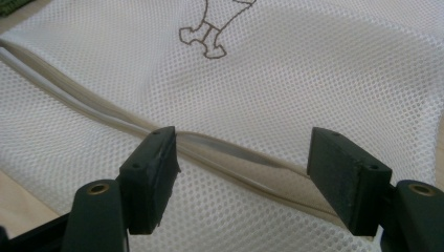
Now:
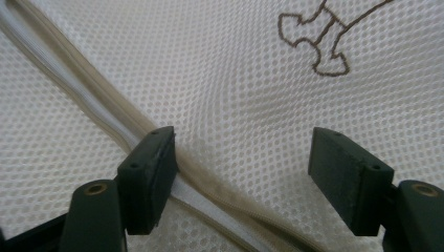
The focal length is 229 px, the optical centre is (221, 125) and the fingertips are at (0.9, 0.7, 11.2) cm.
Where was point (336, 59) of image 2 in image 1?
[217, 48]
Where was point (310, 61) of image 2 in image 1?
[201, 51]
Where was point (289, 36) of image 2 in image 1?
[186, 39]
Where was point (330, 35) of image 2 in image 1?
[210, 35]
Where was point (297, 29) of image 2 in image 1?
[190, 35]
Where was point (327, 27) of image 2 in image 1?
[208, 32]
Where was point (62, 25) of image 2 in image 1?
[44, 56]
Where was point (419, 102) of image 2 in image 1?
[270, 64]
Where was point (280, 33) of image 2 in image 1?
[180, 38]
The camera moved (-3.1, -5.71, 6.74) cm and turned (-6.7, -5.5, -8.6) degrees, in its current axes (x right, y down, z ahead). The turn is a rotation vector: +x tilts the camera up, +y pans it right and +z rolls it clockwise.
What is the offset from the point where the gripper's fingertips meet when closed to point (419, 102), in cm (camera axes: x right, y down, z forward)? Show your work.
Match in image 1: (270, 64)
Lens distortion: small
Without the rotation = (270, 64) rotated by (6.7, 5.5, 8.6) degrees = (307, 43)
Disparity in x = 307 - 419 = -112 px
Pixels from centre = 307 - 221 = 86 px
Depth = (focal length * move right - pixels from centre * move ahead) / disparity = (229 * (-3.1) - 86 * 6.74) / (-112) = (-709.9 - 579.64) / (-112) = -1289.54 / (-112) = 11.5 cm
Right of the camera ≈ 10.1 cm
Down from the camera ≈ -1.2 cm
Offset = (right, down, depth) - fingertips = (10.1, -1.2, 11.5) - (0.9, 0.7, 11.2) = (9.2, -1.9, 0.3) cm
Between the fingers? no
